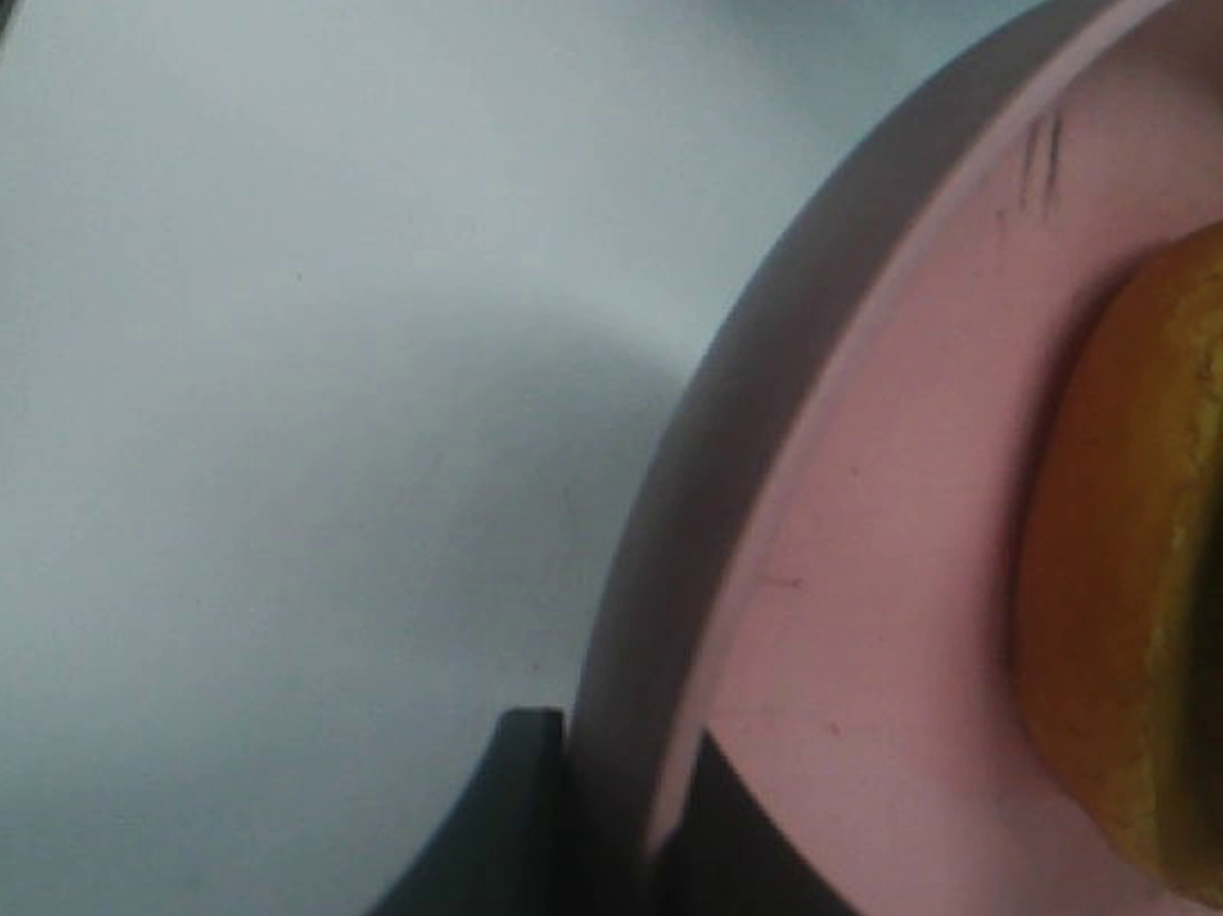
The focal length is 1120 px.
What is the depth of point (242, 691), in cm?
25.0
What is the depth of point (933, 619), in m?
0.16
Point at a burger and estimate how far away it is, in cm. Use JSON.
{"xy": [1147, 585], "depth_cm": 14.9}
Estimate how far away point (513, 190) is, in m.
0.28
